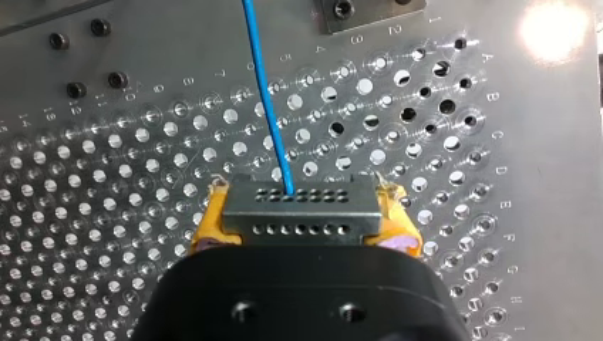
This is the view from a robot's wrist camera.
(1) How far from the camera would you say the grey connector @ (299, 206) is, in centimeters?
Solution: 11.5cm
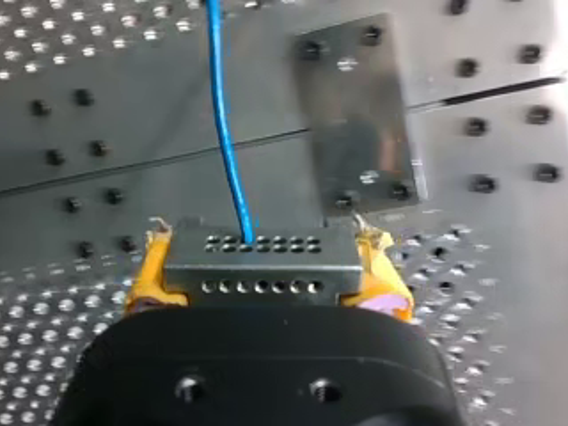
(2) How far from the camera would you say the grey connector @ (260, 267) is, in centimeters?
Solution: 11.2cm
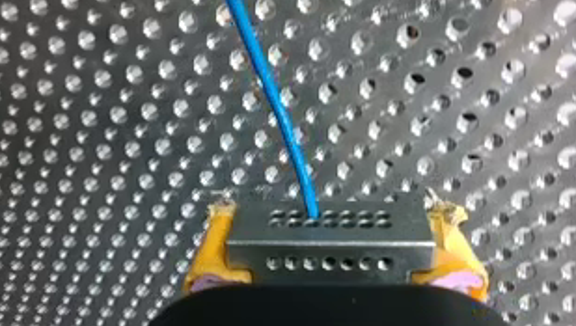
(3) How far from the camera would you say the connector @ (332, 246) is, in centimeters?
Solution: 11.2cm
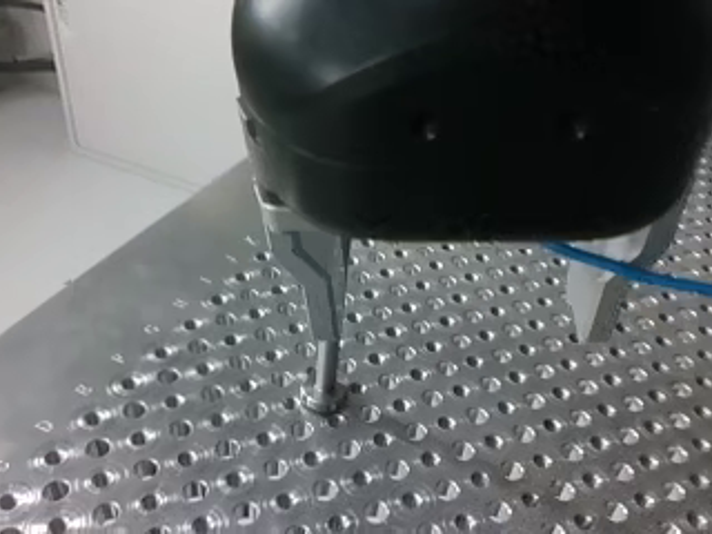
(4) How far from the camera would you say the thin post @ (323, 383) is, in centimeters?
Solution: 27.0cm
